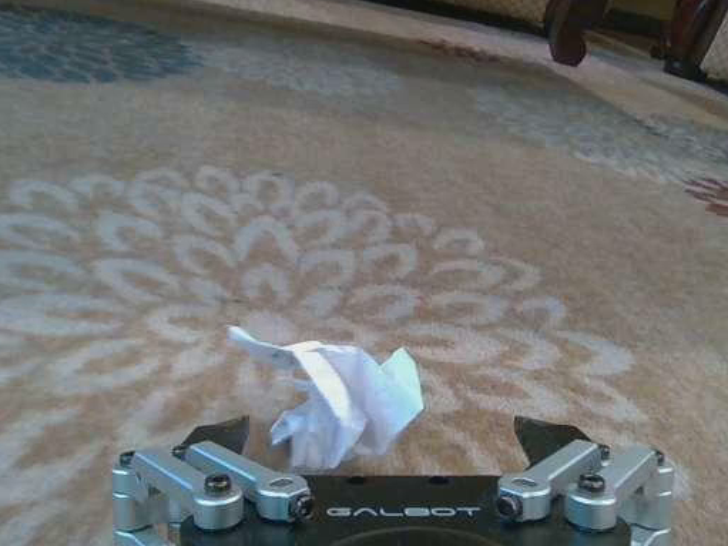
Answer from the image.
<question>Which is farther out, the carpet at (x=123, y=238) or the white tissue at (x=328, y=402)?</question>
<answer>The carpet</answer>
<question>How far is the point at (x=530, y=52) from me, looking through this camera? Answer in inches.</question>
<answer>Approx. 60.2in</answer>
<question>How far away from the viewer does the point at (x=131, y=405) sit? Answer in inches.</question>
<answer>Approx. 9.6in</answer>
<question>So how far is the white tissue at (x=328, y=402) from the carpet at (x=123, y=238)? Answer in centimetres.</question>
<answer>Approx. 20.9cm</answer>
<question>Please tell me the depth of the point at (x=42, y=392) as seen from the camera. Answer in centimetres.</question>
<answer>Approx. 23.9cm</answer>
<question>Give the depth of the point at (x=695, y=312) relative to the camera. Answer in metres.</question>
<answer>Approx. 0.429m</answer>
